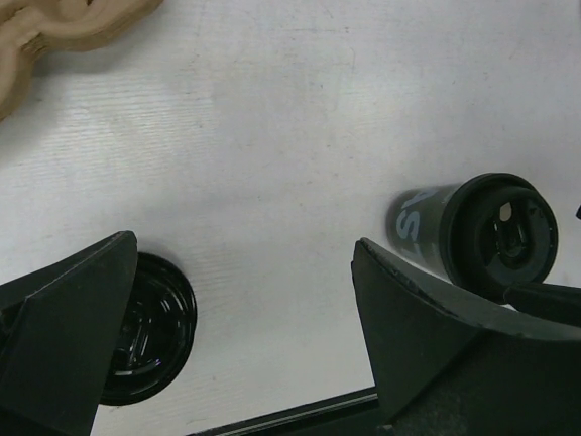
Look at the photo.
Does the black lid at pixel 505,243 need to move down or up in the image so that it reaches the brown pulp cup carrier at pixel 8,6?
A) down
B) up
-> B
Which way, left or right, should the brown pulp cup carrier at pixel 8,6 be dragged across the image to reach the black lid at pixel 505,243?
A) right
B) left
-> A
